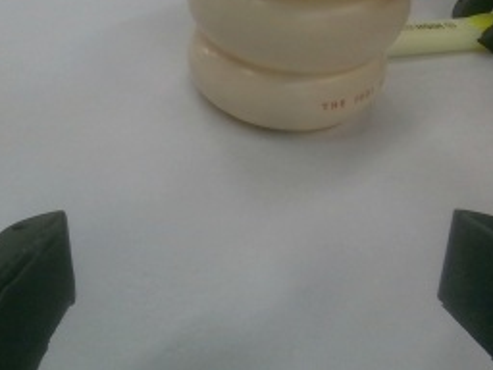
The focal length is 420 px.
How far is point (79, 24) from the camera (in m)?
0.273
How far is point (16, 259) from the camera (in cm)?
7.3
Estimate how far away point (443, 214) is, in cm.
17.9
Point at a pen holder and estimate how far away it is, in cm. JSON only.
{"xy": [299, 29], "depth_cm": 16.4}
